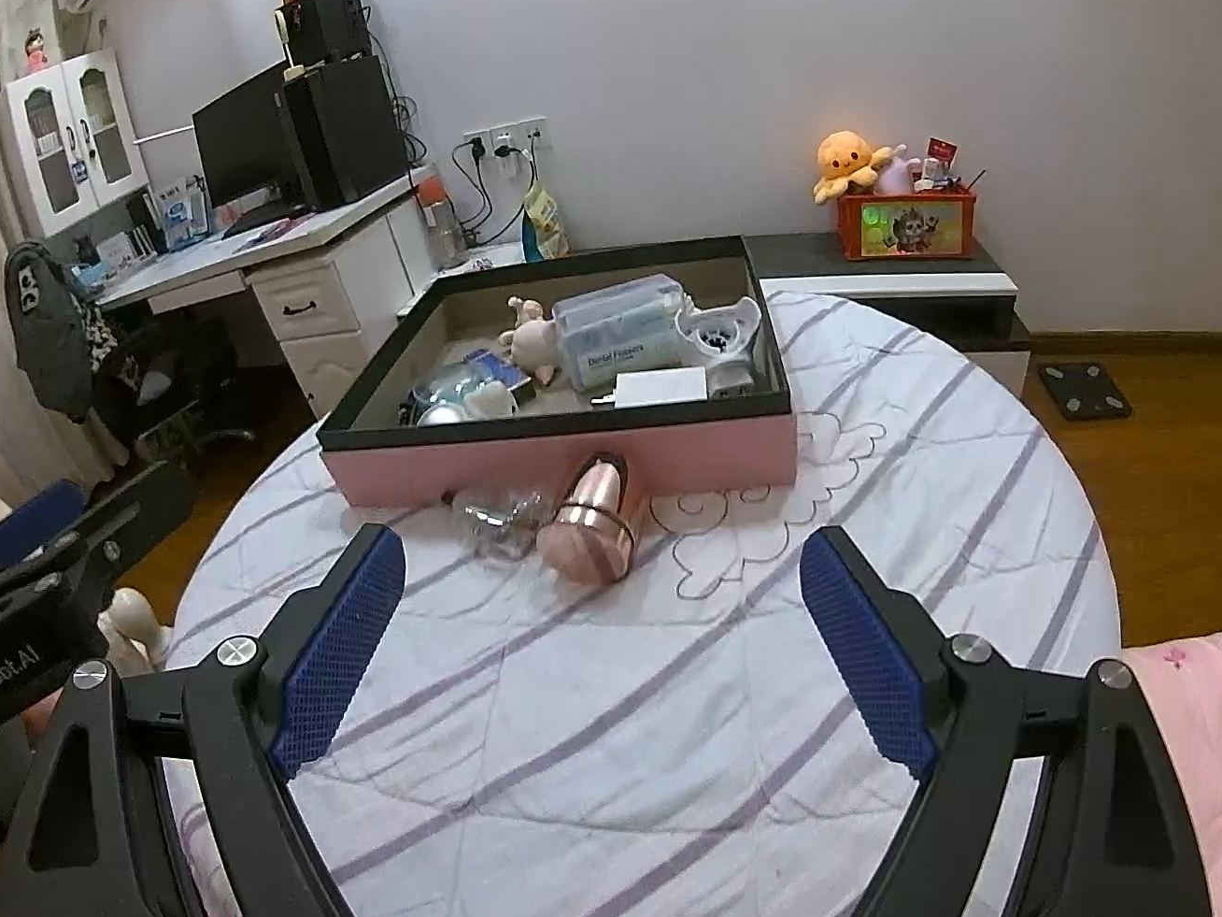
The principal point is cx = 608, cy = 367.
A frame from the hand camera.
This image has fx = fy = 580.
x, y, z in inches of the orange plush relative to the camera (x right, y up, z backward)?
(22.4, 19.5, -44.8)

Write the position of the rose-gold bottle relative to the camera as x, y, z, in inches, using the axes x right, y up, z backward.
(-0.1, -2.5, -10.2)

Identify the white card and give its position relative to the camera as x, y, z in inches, using the axes x right, y up, z backward.
(1.3, -0.1, -12.1)

